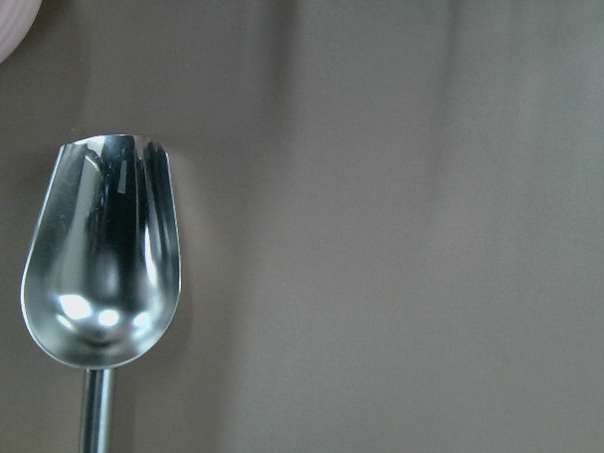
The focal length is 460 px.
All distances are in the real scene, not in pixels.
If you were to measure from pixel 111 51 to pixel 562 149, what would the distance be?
0.302m

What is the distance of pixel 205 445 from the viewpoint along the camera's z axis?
322mm

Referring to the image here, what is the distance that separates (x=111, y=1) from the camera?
0.298 meters

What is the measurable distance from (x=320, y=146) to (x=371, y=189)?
0.144ft

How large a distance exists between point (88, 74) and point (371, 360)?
26.9 centimetres

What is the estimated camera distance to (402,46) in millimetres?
296

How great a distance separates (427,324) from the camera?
1.022 feet

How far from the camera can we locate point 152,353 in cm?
31.7

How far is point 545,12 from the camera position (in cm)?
29.2

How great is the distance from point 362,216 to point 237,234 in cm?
8.5

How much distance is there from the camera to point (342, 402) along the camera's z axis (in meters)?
0.317

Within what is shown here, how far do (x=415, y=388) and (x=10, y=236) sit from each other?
0.965 ft

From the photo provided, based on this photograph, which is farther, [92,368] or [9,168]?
[9,168]

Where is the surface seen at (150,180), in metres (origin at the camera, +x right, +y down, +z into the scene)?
(-0.096, -0.029, 0.295)

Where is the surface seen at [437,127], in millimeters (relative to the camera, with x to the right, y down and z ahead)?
(89, -65, 300)

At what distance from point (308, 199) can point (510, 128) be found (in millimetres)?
140

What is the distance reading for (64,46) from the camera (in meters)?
0.301

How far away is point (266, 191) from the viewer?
12.06 inches

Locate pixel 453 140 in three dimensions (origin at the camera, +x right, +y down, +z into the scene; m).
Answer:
(0.099, -0.056, 0.301)

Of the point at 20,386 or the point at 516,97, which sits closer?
the point at 516,97
